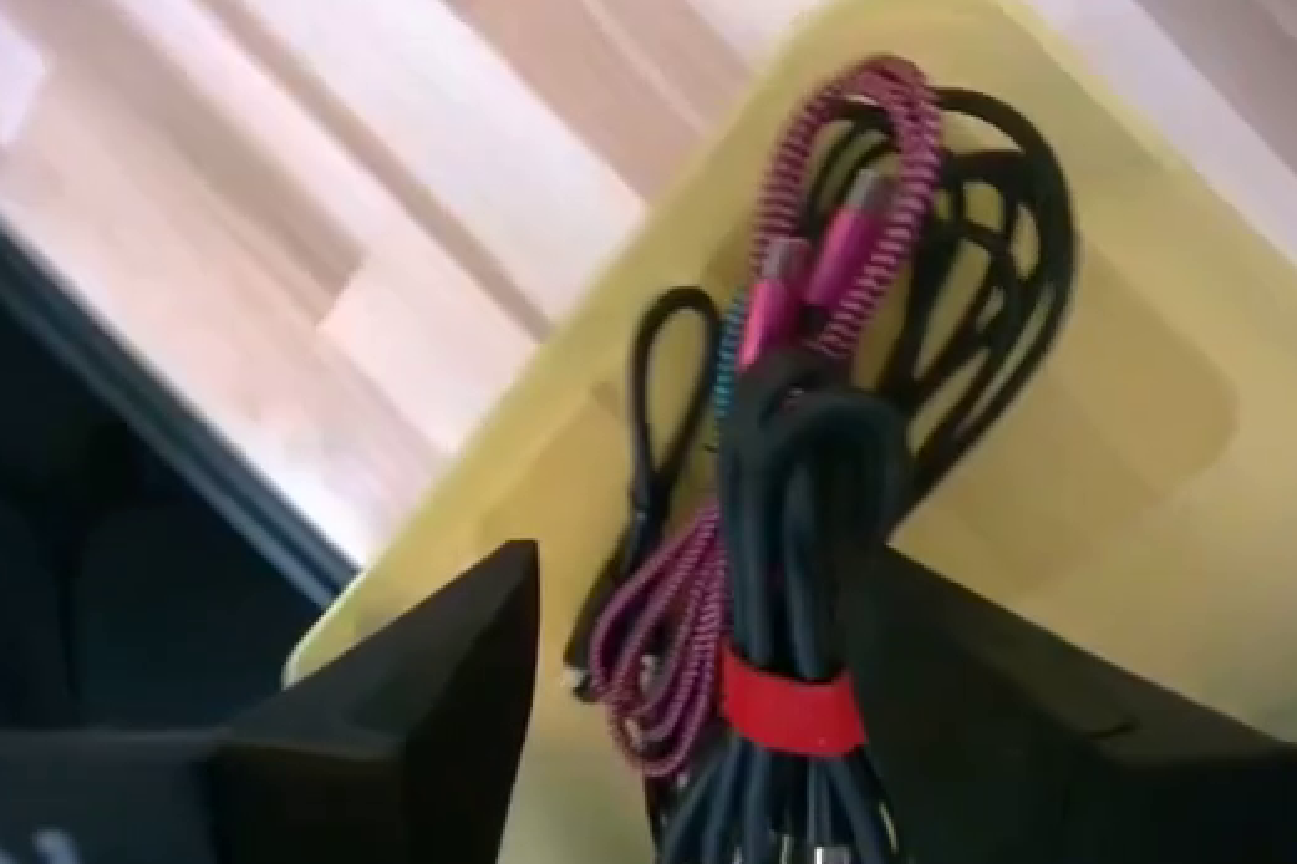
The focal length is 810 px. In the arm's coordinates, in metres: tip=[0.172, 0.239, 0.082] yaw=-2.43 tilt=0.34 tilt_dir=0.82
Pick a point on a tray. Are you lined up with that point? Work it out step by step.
Tray: pixel (1153, 409)
Spot straight below the gripper: (708, 543)
Error right in the image ≈ 0.074 m
Error up in the image ≈ 0.003 m
Image right, in the arm's axes = (cos(yaw), sin(yaw)) = (cos(-2.43), sin(-2.43)) = (-0.757, -0.653)
Image up, in the arm's axes = (-sin(yaw), cos(yaw)) = (0.653, -0.757)
Move = error right × image right + error up × image up = 0.074 × (-0.757, -0.653) + 0.003 × (0.653, -0.757) = (-0.054, -0.051) m
Goal = tip + move = (0.172, 0.239) + (-0.054, -0.051) = (0.118, 0.188) m
Distance to move = √((-0.054)² + (-0.051)²) = 0.074 m
Lined up (within 0.02 m)? 0.074 ≥ 0.02, so no
